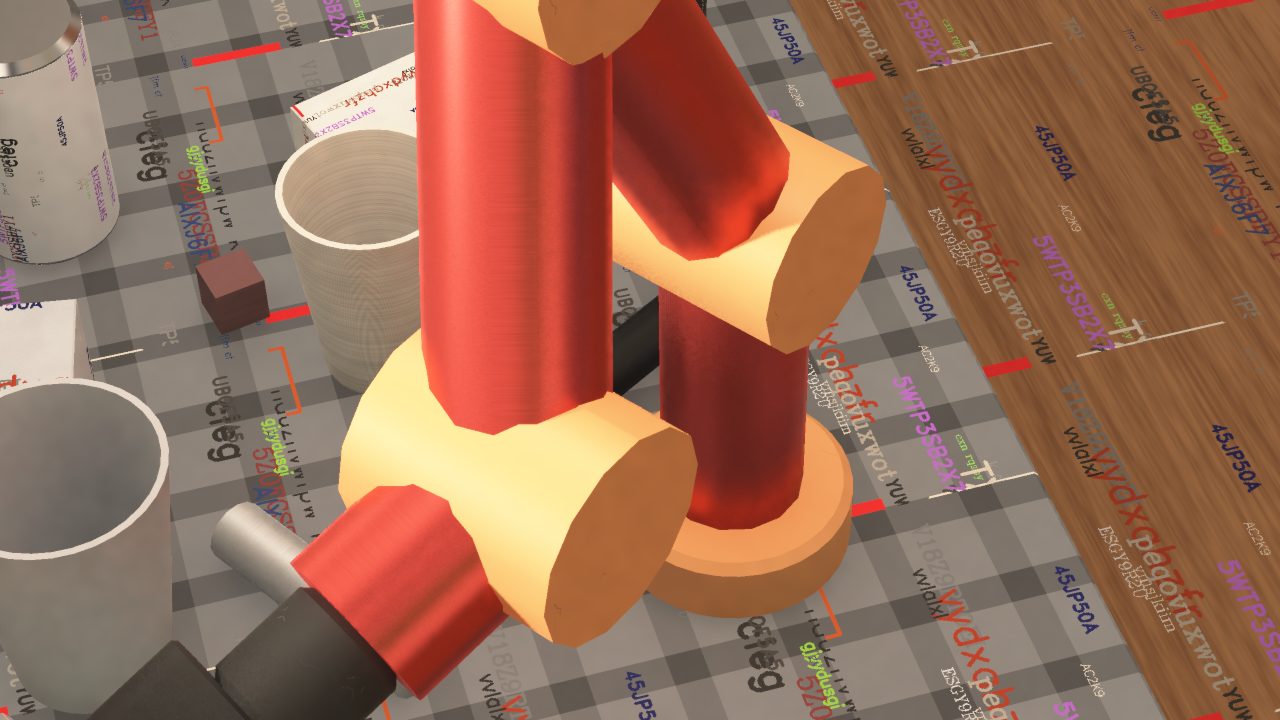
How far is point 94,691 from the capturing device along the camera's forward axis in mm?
1099

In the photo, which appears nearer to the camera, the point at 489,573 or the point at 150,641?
the point at 489,573

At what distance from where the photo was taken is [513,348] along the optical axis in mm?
828

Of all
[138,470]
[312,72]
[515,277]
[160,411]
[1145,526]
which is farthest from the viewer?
[1145,526]

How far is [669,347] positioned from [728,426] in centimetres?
4.0

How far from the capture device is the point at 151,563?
3.489 feet

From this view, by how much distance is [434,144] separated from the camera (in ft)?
2.69

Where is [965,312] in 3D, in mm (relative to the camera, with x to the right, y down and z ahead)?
(252, -37, 2149)

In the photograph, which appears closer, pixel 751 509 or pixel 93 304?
pixel 751 509

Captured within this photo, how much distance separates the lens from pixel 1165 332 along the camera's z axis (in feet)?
7.00

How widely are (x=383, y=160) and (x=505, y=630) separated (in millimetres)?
217

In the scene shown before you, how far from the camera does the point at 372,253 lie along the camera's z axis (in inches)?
45.28

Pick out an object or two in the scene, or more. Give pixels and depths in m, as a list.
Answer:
- cube (232, 291): 1.242 m

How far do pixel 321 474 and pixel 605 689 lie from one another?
0.556 ft

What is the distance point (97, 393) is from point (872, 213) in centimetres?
30.9

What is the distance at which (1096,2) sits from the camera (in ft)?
7.89

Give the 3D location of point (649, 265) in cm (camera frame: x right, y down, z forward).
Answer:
(0.4, -3.5, 102.9)

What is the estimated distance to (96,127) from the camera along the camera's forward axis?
125.7 cm
